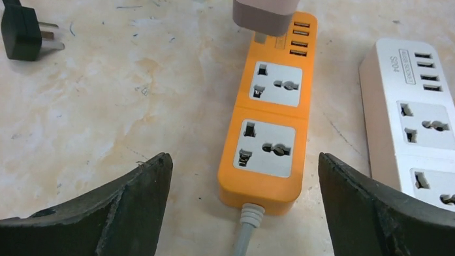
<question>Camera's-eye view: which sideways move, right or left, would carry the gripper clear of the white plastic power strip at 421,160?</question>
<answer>left</answer>
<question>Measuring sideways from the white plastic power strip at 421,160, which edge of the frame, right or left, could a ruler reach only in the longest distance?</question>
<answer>left</answer>
